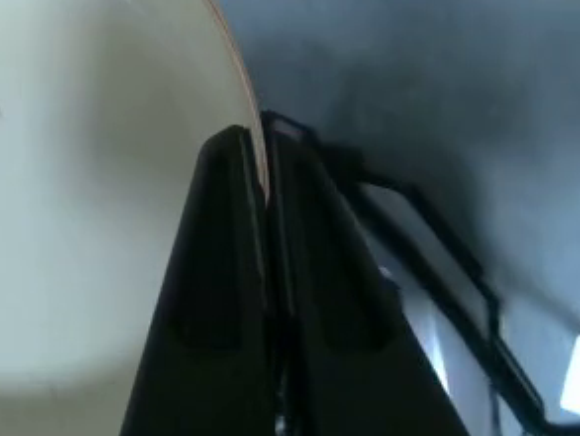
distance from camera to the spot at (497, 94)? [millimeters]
696 mm
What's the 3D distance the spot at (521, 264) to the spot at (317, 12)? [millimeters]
356 mm
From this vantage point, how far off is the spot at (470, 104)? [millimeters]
709 mm
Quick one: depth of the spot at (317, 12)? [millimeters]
736 mm
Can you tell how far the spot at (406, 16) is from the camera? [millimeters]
705 mm
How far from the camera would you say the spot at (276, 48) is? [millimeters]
772 mm
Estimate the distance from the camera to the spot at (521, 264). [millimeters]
743 mm
